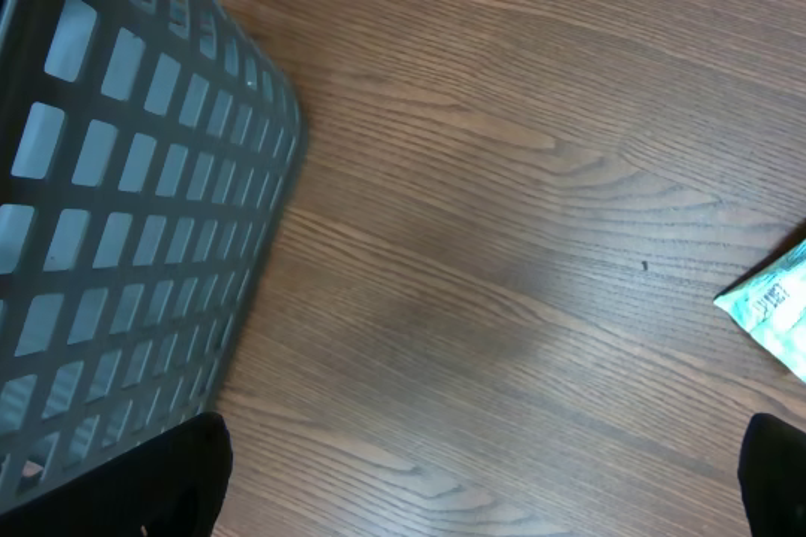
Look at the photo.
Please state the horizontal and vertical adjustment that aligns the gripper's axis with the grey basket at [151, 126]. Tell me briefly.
Go 14.7 cm left and 3.5 cm up.
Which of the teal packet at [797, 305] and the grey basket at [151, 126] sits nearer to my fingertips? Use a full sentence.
Of the teal packet at [797, 305] and the grey basket at [151, 126], the fingers are closer to the grey basket.
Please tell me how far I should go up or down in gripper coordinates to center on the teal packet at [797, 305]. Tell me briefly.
The gripper should go 9.9 cm down.
